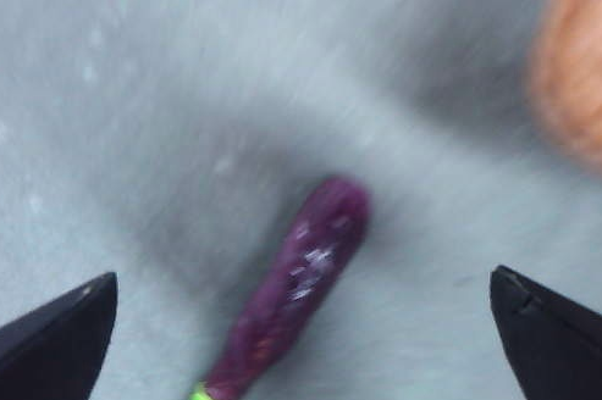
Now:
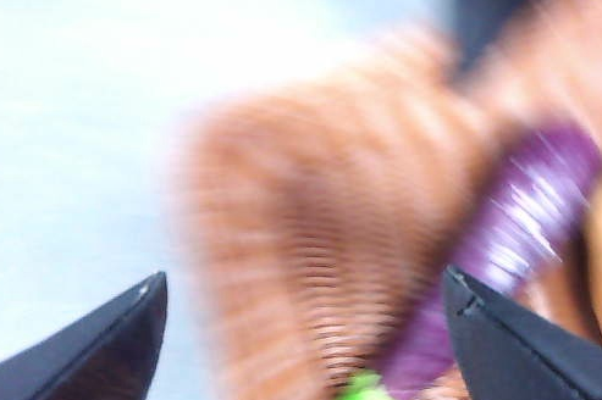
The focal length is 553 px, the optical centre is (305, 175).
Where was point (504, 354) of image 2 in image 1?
on the gripper
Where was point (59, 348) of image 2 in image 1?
on the gripper
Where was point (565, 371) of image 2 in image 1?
on the gripper
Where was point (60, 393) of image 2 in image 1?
on the gripper
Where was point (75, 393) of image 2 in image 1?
on the gripper
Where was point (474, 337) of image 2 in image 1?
on the gripper
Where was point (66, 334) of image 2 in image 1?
on the gripper
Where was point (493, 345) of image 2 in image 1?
on the gripper
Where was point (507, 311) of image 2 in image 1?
on the gripper
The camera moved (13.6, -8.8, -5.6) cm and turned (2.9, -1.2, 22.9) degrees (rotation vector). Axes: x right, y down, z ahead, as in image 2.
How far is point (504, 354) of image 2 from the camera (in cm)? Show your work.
Match in image 1: it moves with the camera, so can't triangulate
Depth by eye ≈ 8.8 cm
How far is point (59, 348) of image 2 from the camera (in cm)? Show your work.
Match in image 1: it moves with the camera, so can't triangulate
Depth by eye ≈ 7.9 cm
